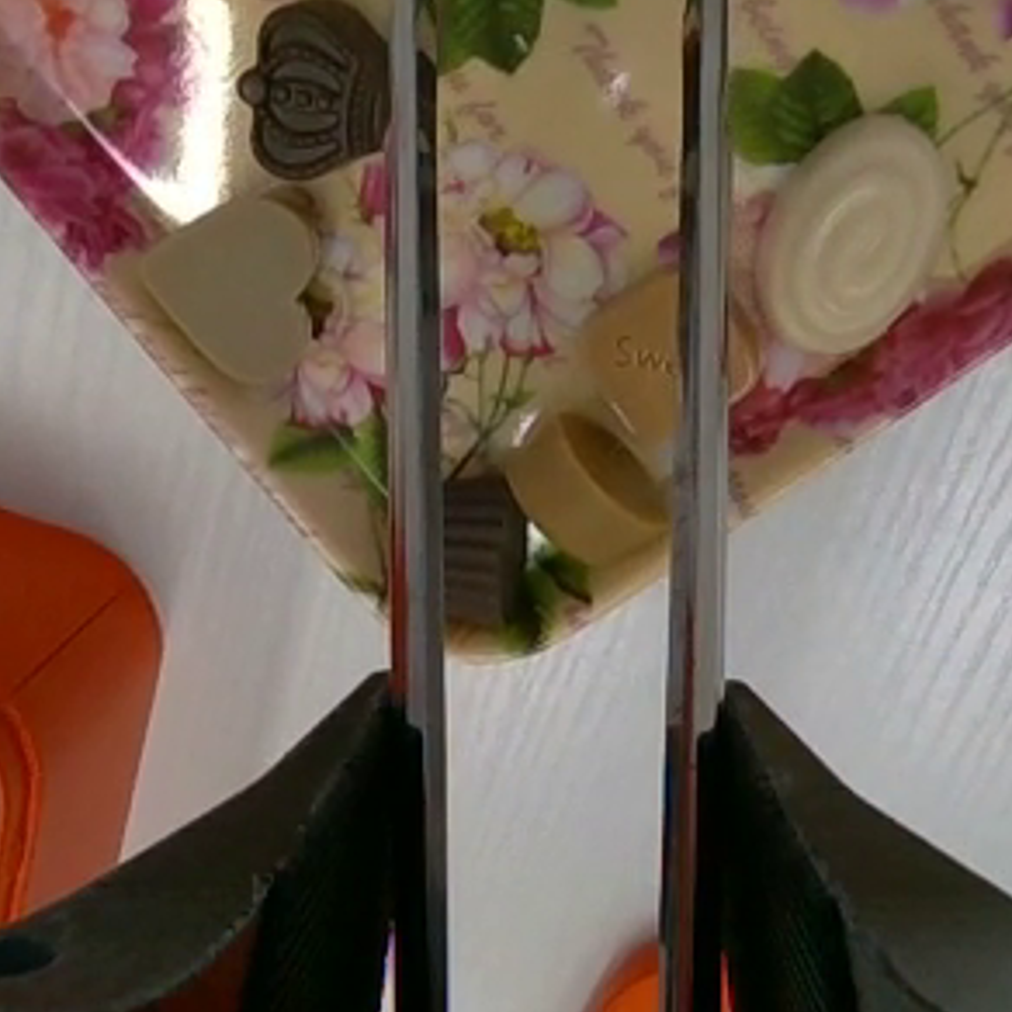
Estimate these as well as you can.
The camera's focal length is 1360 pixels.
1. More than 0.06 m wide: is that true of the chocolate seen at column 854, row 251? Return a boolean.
false
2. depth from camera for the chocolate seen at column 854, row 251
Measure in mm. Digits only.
205
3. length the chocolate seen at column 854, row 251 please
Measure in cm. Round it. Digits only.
4
